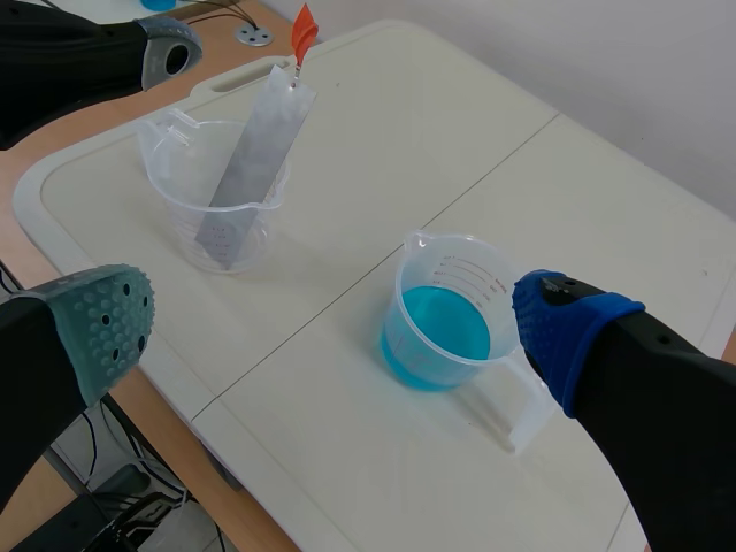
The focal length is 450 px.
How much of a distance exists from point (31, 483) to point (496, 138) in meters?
0.592

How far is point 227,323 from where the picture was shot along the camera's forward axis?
0.331 meters

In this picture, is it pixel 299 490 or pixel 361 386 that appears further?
pixel 361 386

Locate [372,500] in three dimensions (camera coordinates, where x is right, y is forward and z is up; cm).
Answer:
(-0.2, 28.1, -14.3)

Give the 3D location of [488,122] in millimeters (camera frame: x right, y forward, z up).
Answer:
(131, 523, 176)

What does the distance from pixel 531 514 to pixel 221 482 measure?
1.046 feet

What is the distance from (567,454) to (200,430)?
0.830 feet

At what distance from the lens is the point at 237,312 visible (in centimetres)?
33.8

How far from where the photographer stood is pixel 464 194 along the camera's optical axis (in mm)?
449

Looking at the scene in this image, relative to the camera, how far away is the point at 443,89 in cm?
54.6

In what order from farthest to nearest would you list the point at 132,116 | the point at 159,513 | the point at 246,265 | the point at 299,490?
1. the point at 132,116
2. the point at 159,513
3. the point at 246,265
4. the point at 299,490

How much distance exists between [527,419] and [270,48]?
0.859 meters

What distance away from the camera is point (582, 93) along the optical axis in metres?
0.666

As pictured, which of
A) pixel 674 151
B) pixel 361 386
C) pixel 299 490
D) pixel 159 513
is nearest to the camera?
pixel 299 490

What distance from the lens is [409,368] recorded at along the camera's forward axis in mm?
302

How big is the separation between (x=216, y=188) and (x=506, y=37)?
0.557 meters

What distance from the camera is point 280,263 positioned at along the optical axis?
0.368 m

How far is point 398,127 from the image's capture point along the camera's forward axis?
0.491m

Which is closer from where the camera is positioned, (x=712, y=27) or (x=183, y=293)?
(x=183, y=293)

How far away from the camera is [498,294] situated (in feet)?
1.040

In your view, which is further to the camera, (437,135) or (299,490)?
(437,135)

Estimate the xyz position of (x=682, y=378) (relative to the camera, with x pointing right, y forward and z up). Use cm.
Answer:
(4.7, 6.8, -1.6)

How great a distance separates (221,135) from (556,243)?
12.41 inches
